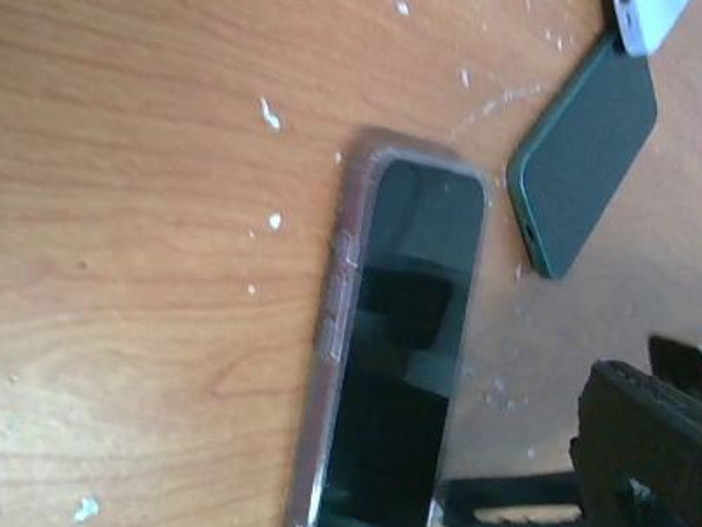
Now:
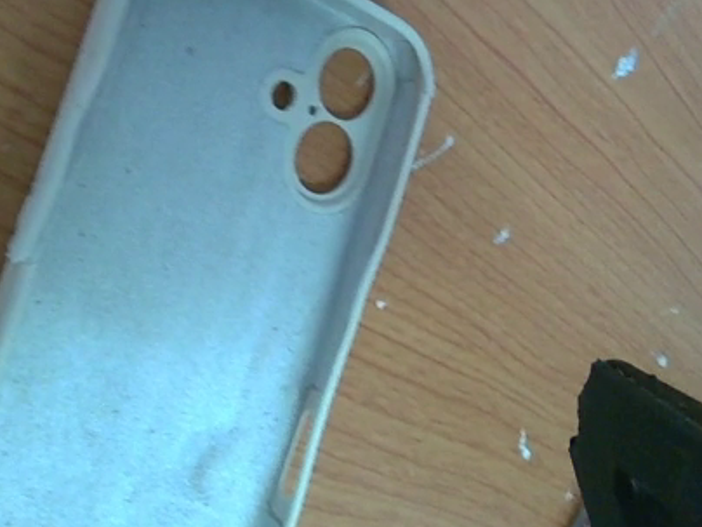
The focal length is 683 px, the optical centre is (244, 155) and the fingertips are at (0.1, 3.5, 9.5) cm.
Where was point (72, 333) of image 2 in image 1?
out of view
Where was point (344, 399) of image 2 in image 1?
[12, 94]
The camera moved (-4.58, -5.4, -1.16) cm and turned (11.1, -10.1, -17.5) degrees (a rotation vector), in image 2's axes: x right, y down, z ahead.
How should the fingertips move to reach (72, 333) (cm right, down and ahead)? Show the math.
Same point in image 1: out of view, so can't triangulate
Estimated depth ≈ 12.9 cm
Right of the camera = (x - centre x) × depth / focal length = (72 - 244) × 12.9 / 683 = -3.2 cm
Down from the camera = (y - centre y) × depth / focal length = (333 - 155) × 12.9 / 683 = 3.4 cm
Offset = (right, down, depth) - fingertips = (-3.2, 3.4, 12.9) - (0.1, 3.5, 9.5) = (-3.3, -0.1, 3.4) cm
If I closed now, would that point be between the fingertips? no
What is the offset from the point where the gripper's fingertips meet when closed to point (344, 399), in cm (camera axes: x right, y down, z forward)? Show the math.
Same point in image 1: (12, 94)
Lens distortion: small
Without the rotation = (12, 94) rotated by (-11.1, 10.1, 17.5) degrees = (147, 179)
Shift in y = 179 - 399 = -220 px
Pixels from centre = 179 - 155 = 24 px
Depth = (focal length × move down - pixels from centre × move ahead) / shift = (683 × (-5.4) - 24 × (-1.16)) / (-220) = (-3688.2 - (-27.84)) / (-220) = -3660.36 / (-220) = 16.6 cm
Right of the camera = (x - centre x) × depth / focal length = (344 - 244) × 16.6 / 683 = 2.4 cm
Down from the camera = (y - centre y) × depth / focal length = (399 - 155) × 16.6 / 683 = 5.9 cm
Offset = (right, down, depth) - fingertips = (2.4, 5.9, 16.6) - (0.1, 3.5, 9.5) = (2.3, 2.4, 7.1) cm
If I closed now, would that point be between the fingertips? no
